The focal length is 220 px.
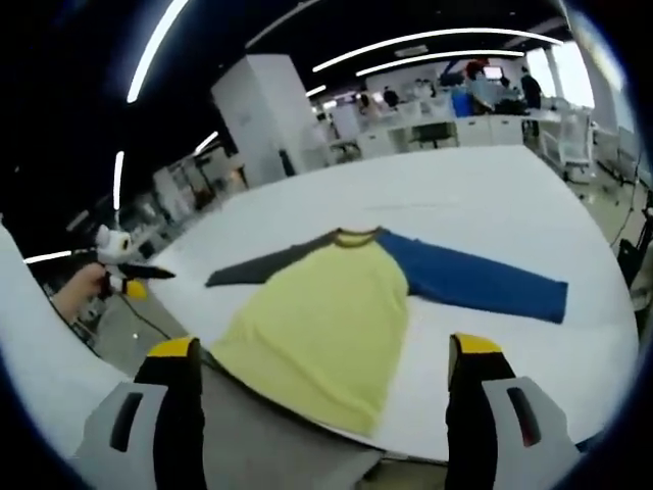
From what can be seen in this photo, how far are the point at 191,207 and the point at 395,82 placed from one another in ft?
22.446

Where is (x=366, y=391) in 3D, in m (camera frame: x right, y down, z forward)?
(0.057, 0.192, 0.234)

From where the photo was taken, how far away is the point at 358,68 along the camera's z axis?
4.678 m

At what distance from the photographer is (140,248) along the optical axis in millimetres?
3923

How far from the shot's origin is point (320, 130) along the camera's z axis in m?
2.548

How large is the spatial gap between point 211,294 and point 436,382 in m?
0.619

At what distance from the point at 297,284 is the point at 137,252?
562.1cm

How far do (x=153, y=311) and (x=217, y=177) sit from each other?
5692 millimetres

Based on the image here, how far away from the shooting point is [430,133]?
2672 millimetres

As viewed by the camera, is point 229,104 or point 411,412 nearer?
point 411,412

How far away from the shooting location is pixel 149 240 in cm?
414.9

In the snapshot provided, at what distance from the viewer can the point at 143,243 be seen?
4.007 meters

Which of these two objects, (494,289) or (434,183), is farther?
(434,183)

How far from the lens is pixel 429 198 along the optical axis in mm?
574

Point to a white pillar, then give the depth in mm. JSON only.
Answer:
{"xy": [270, 117], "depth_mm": 2617}

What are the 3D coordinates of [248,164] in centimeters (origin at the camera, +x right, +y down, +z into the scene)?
(-125.4, -134.1, 330.9)

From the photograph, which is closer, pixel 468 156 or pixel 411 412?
pixel 411 412

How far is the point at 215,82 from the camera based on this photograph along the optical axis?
2.512m
